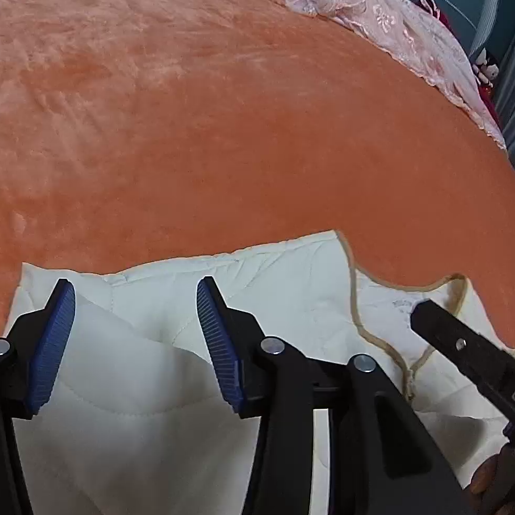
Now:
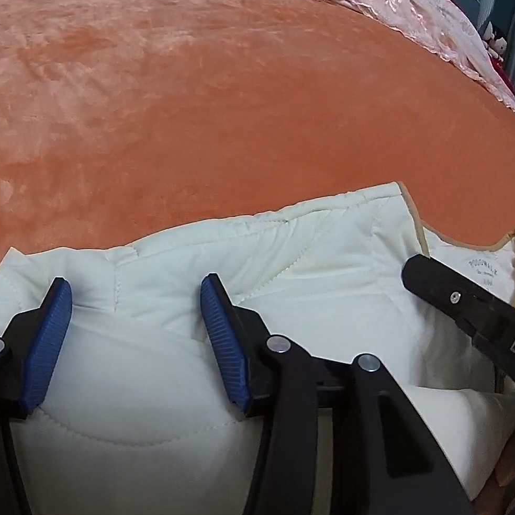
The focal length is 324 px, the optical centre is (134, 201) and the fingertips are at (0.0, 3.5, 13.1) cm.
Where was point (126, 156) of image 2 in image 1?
[116, 198]
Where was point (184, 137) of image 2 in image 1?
[164, 182]
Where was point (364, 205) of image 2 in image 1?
[300, 250]
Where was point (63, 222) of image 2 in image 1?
[66, 252]
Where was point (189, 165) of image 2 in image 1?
[166, 209]
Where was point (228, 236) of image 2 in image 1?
[193, 270]
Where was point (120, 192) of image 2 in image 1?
[110, 230]
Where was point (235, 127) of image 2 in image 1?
[209, 173]
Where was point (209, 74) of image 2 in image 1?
[192, 114]
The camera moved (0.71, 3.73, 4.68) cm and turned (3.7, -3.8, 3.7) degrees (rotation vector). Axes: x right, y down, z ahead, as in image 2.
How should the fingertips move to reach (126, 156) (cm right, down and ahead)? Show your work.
Same point in image 1: (116, 198)
Lens distortion: small
Corrected for the turn = (116, 198) rotated by (-3.7, 3.8, -3.7) degrees = (138, 219)
Shift in y = 219 - 156 = 63 px
Pixels from centre = 219 - 201 = 18 px
Depth = (focal length * move down - pixels from centre * move ahead) / shift = (324 * 3.73 - 18 * 4.68) / 63 = (1208.52 - 84.24) / 63 = 1124.28 / 63 = 17.8 cm
Right of the camera = (x - centre x) * depth / focal length = (126 - 134) * 17.8 / 324 = -0.4 cm
Down from the camera = (y - centre y) * depth / focal length = (156 - 201) * 17.8 / 324 = -2.5 cm
Offset = (right, down, depth) - fingertips = (-0.4, -2.5, 17.8) - (0.0, 3.5, 13.1) = (-0.4, -6.0, 4.7) cm
Would the fingertips close on that exact spot? no
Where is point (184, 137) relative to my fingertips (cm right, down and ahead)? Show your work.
Same point in image 1: (164, 182)
Lens distortion: small
Corrected for the turn = (164, 182) rotated by (-3.7, 3.8, -3.7) degrees = (185, 200)
Shift in y = 200 - 137 = 63 px
Pixels from centre = 200 - 201 = -1 px
Depth = (focal length * move down - pixels from centre * move ahead) / shift = (324 * 3.73 - (-1) * 4.68) / 63 = (1208.52 - (-4.68)) / 63 = 1213.2 / 63 = 19.3 cm
Right of the camera ~ 3.1 cm
Down from the camera ~ -3.9 cm
Offset = (right, down, depth) - fingertips = (3.1, -3.9, 19.3) - (0.0, 3.5, 13.1) = (3.1, -7.4, 6.2) cm
Would the fingertips close on that exact spot? no
